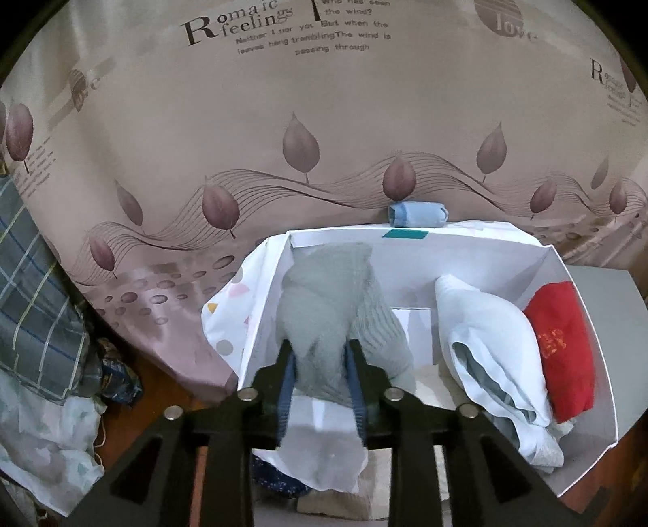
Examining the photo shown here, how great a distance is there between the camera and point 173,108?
0.752 feet

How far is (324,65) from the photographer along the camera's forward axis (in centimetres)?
21.3

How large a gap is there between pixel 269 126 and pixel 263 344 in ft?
0.906

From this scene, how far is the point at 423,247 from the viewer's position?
21.6 centimetres

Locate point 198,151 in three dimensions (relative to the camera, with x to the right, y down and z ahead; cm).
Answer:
(-17.1, -18.0, 28.7)

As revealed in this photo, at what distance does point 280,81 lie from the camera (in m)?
0.229

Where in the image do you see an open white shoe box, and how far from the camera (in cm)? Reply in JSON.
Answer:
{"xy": [506, 251], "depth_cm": 20.1}

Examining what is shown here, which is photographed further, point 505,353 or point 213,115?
point 213,115

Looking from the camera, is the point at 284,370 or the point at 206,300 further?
the point at 206,300

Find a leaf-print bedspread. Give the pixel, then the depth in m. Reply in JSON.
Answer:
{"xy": [283, 121], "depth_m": 0.276}

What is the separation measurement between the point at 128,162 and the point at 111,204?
8.9cm

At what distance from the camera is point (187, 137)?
266 mm

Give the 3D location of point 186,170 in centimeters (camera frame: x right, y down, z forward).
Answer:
(-19.5, -16.0, 30.1)

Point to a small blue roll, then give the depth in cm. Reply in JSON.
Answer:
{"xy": [417, 213], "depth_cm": 36.9}

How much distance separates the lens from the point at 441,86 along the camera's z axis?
8.46 inches

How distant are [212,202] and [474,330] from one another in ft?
1.250

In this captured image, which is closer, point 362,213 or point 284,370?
point 284,370

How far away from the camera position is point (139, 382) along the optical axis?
0.685 metres

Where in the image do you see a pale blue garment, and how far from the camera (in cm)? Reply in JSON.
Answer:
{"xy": [486, 348], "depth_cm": 14.8}

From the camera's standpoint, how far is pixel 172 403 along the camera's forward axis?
0.659 meters

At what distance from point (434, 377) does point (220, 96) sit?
394 mm
